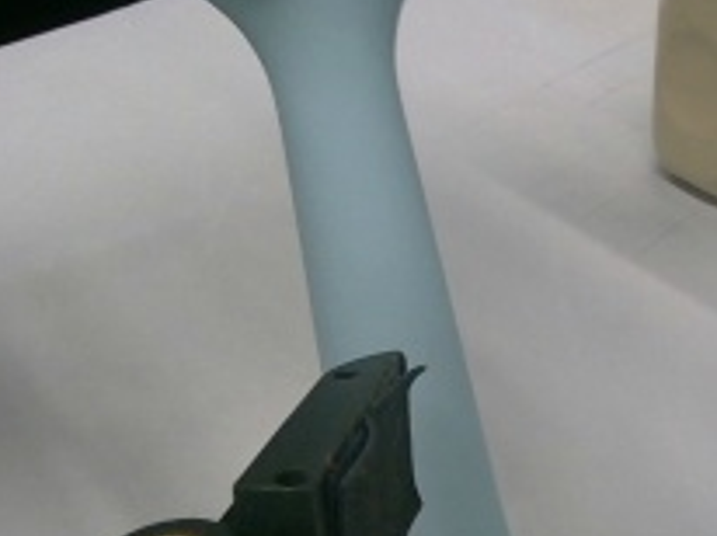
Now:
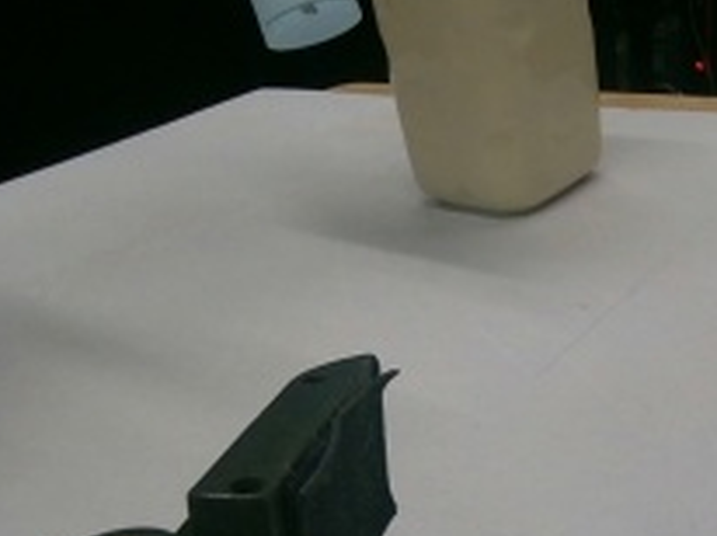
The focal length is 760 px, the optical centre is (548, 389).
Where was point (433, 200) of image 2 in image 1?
[668, 171]
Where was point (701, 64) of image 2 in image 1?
out of view
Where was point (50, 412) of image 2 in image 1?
[223, 444]
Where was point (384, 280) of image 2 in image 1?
[614, 308]
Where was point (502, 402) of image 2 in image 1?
out of view
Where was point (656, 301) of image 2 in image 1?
out of view
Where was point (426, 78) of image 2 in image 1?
[715, 40]
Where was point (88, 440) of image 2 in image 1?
hidden
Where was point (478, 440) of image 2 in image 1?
out of view
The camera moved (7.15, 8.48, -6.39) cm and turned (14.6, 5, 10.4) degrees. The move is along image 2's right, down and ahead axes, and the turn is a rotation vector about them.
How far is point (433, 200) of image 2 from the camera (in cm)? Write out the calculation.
Match in image 1: (668, 171)
Lens distortion: small
With the camera's turn undone = (668, 171) rotated by (-14.6, -5, -10.4) degrees = (575, 359)
Parallax in y = 359 − 200 = 159 px
Pixels from centre = 359 − 389 = -30 px
Depth = (focal length × move down − pixels from centre × move ahead) ÷ parallax = (760 × 8.48 − (-30) × (-6.39)) ÷ 159 = (6444.8 − 191.7) ÷ 159 = 6253.1 ÷ 159 = 39.3 cm
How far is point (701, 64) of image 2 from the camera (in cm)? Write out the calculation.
Match in image 1: out of view, so can't triangulate
Estimated depth ≈ 192.1 cm
